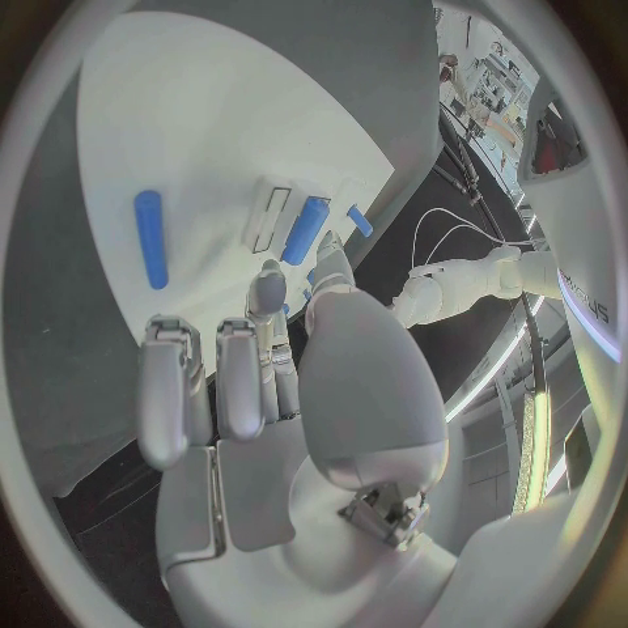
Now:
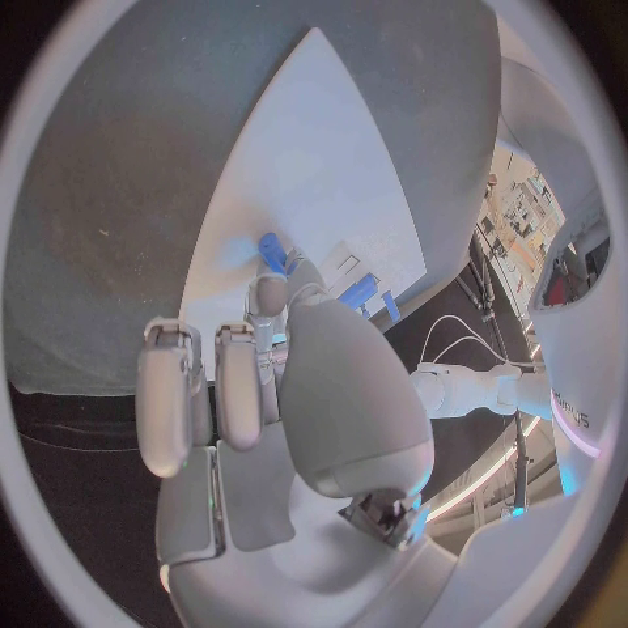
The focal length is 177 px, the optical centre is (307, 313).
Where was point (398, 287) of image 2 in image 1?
[364, 198]
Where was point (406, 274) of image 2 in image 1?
[368, 180]
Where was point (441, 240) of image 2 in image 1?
[400, 128]
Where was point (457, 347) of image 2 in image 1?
[448, 239]
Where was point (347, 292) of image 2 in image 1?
[293, 229]
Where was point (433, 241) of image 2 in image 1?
[390, 132]
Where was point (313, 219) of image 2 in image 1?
[207, 176]
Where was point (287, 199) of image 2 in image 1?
[163, 178]
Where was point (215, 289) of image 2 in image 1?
[152, 304]
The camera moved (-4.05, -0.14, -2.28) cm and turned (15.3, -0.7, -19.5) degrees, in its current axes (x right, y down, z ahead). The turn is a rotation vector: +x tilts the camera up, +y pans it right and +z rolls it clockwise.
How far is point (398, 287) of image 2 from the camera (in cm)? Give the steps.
Match in image 1: (364, 198)
Lens distortion: too large to triangulate
Depth by eye ≈ 31.7 cm
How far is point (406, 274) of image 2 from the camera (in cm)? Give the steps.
Match in image 1: (368, 180)
Lens distortion: too large to triangulate
Depth by eye ≈ 28.3 cm
